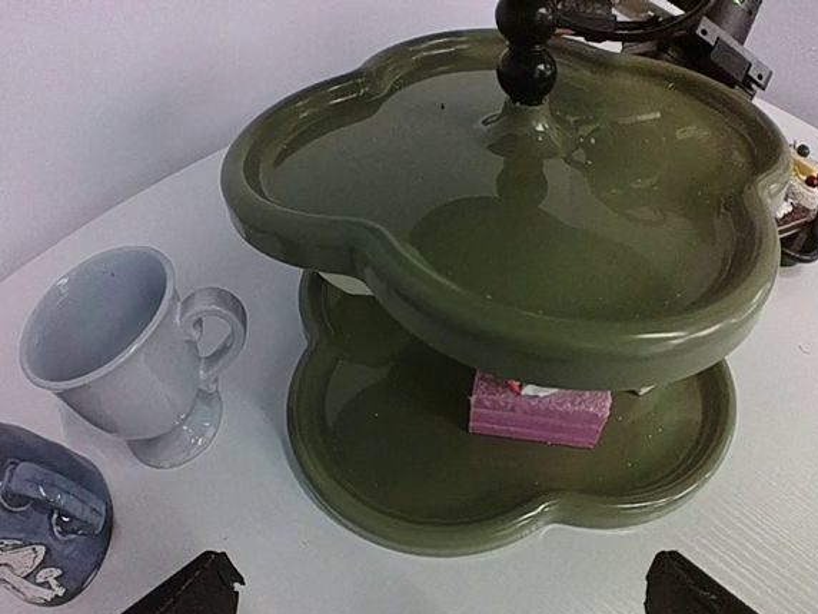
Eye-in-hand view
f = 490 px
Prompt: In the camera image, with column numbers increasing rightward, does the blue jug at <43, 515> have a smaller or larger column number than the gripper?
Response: smaller

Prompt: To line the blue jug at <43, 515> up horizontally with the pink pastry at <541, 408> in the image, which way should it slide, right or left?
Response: right

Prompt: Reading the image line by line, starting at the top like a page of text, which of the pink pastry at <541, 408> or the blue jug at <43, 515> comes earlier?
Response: the pink pastry

